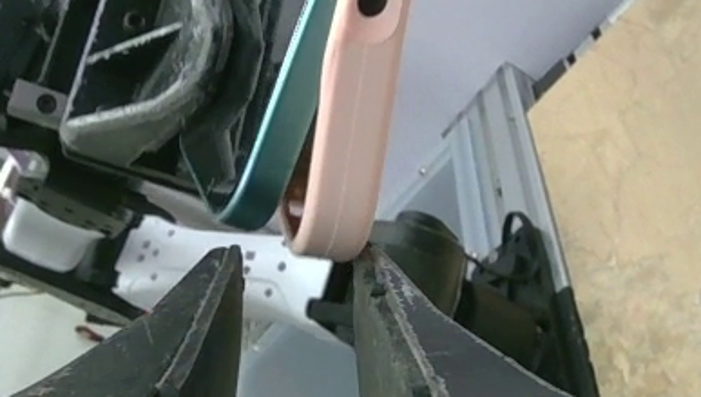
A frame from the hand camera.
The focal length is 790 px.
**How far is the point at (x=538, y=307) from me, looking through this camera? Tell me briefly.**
Roughly 53.0 centimetres from the viewpoint.

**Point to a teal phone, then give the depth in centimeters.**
(x=297, y=127), 13.3 centimetres

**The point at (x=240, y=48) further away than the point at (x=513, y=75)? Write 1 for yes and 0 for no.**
0

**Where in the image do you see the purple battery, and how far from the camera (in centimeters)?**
I can't tell, because I don't see any purple battery.

